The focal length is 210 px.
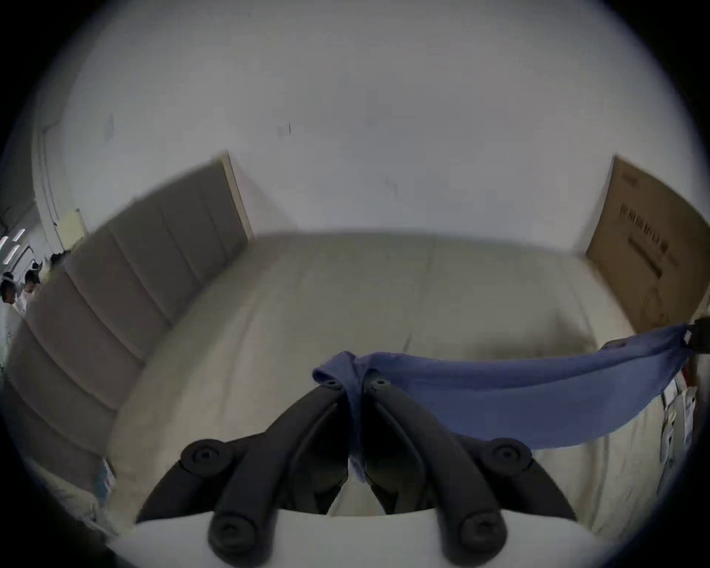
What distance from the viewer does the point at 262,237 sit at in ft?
2.319

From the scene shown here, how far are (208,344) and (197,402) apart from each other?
13.4 cm

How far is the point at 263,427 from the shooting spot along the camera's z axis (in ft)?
0.818

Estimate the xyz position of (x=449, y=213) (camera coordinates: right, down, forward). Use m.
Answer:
(0.317, -0.242, 0.642)

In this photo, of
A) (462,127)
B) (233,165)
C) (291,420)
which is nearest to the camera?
(291,420)

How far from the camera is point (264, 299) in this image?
459 millimetres

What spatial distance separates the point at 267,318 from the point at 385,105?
2.090 feet

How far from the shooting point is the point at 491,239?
0.585 m

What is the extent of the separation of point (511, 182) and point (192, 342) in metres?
0.999

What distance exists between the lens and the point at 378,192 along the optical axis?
2.117 ft

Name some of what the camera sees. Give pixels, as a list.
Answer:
- cloth (499, 402)
- padded headboard (127, 276)

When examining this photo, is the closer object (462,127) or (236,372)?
(236,372)

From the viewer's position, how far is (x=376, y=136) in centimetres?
51.9

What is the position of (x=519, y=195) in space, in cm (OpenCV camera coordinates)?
(55.3, -30.1, 52.5)

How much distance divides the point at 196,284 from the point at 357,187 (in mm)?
607

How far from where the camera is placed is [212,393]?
11.31 inches

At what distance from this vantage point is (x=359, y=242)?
0.609 metres
